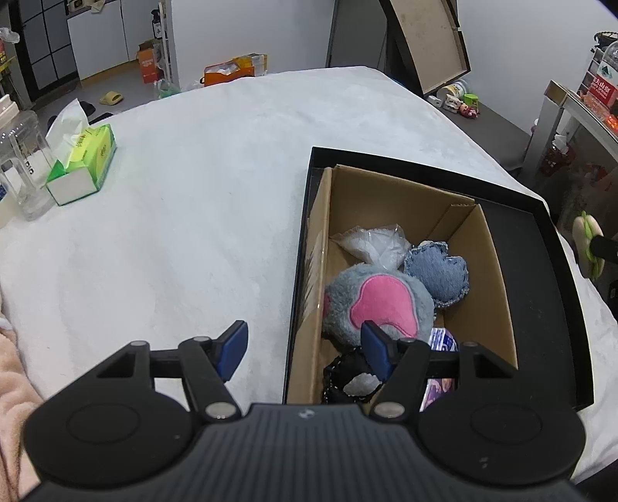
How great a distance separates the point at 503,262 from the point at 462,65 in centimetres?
83.6

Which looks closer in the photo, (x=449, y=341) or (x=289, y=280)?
(x=449, y=341)

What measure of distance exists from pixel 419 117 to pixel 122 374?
2.132 ft

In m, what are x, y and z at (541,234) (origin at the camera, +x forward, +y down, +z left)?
(0.371, -0.040, -0.413)

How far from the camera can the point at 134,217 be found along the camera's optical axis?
329 millimetres

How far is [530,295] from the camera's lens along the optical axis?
30.5cm

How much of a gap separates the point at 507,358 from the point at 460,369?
5.75 inches

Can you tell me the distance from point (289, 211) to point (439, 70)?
75.5 centimetres

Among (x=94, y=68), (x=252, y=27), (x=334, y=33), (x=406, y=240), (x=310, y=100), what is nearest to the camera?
(x=406, y=240)

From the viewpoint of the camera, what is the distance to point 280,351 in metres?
0.249

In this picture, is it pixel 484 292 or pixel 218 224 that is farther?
pixel 218 224

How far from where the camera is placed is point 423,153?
457 millimetres

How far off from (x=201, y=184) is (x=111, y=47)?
249.4 cm

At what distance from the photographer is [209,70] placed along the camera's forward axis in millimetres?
1050

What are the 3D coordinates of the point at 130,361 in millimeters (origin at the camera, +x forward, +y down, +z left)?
(79, 35, 58)

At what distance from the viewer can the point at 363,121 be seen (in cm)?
49.8

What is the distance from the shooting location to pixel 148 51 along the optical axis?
1374mm

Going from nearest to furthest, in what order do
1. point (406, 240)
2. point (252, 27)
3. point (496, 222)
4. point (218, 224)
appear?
1. point (406, 240)
2. point (218, 224)
3. point (496, 222)
4. point (252, 27)

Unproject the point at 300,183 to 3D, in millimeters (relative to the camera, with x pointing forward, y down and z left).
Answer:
(378, -99, 5)

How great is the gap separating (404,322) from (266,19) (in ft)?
5.295

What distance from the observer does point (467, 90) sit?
2.395ft

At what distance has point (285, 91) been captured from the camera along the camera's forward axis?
1.793ft
